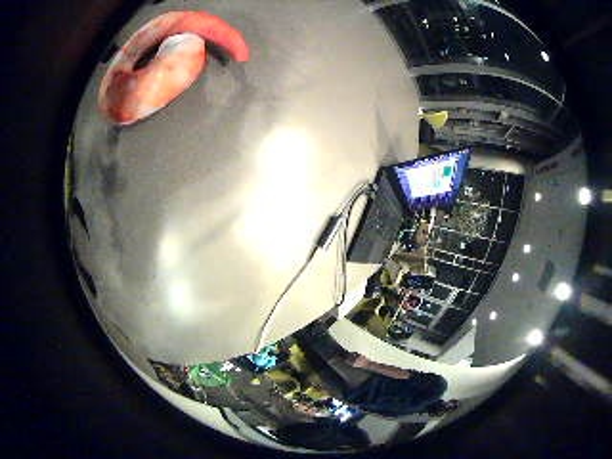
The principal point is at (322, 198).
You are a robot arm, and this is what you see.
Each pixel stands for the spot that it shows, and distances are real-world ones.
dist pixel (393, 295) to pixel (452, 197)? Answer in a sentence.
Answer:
In the real scene, pixel (393, 295) and pixel (452, 197) are separated by 3.195 m, point to point.
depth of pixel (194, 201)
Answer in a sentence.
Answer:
The depth of pixel (194, 201) is 0.105 m.
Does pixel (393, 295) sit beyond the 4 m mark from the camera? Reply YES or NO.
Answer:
NO
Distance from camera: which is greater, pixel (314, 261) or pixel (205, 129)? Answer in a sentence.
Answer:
In this photo, of pixel (314, 261) and pixel (205, 129), the more distant one is pixel (314, 261).
